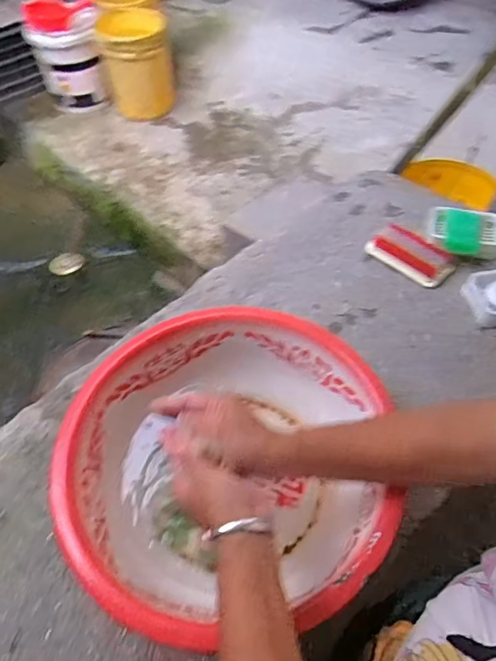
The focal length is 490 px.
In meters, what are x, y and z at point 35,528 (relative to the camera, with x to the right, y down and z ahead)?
(-0.248, 0.231, 0.577)

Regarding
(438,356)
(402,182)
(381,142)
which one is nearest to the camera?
(438,356)

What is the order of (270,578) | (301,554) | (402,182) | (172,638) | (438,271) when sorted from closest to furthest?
(270,578)
(172,638)
(301,554)
(438,271)
(402,182)

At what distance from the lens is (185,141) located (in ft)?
7.115

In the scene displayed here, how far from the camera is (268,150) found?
2.129 m

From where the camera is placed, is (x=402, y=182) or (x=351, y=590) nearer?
(x=351, y=590)

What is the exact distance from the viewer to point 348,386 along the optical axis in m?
0.568

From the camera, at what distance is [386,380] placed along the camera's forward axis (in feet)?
2.245

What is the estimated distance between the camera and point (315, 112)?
7.285 feet

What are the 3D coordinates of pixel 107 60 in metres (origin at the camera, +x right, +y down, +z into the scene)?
(-0.593, -1.149, 2.072)

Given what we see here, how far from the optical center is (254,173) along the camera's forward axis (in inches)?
79.27

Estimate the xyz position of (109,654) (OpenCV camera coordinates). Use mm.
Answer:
(-140, 329, 502)

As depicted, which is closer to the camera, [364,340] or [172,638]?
[172,638]

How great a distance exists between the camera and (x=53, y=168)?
221.1 cm

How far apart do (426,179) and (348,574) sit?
1329 mm

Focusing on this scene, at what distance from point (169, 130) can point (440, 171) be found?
1.267 metres

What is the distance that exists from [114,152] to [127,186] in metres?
0.256

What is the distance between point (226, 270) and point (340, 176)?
1.490m

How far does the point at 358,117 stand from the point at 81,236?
139.1cm

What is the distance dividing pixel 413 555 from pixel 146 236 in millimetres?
1642

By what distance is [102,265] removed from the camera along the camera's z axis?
6.458 feet

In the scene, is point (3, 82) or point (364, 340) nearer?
point (364, 340)

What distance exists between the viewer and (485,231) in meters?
0.821
